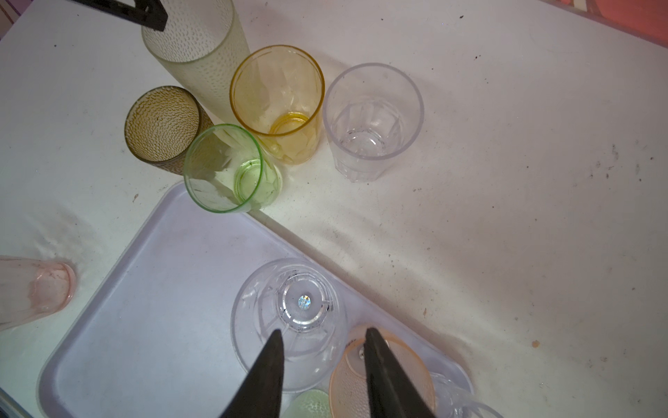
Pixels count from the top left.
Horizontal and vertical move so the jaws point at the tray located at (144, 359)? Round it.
left by 19 centimetres, then down by 16 centimetres

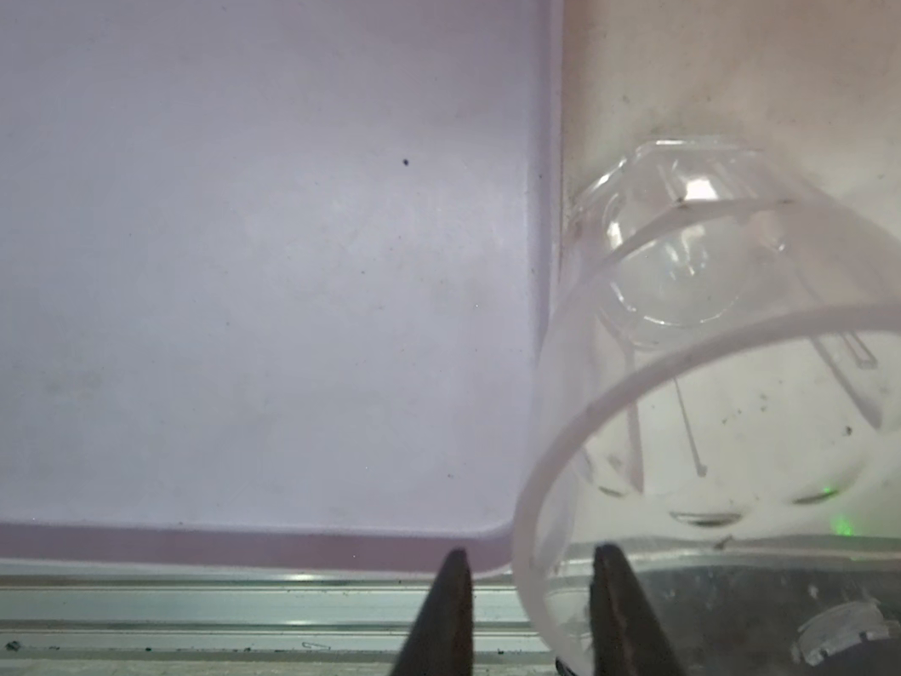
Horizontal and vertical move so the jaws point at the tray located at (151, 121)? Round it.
left by 10 centimetres, then up by 5 centimetres

